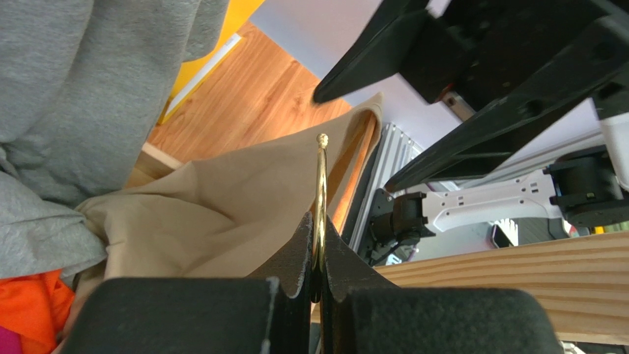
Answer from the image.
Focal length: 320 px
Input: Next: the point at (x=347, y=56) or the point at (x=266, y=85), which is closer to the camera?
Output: the point at (x=347, y=56)
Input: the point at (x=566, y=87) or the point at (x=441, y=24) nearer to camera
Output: the point at (x=566, y=87)
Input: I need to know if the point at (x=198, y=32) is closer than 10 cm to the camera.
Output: nope
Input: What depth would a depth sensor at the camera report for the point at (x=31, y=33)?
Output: 19.5 cm
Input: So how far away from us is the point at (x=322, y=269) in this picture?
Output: 8.5 cm
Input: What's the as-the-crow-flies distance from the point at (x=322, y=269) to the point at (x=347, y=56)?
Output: 14.6 cm
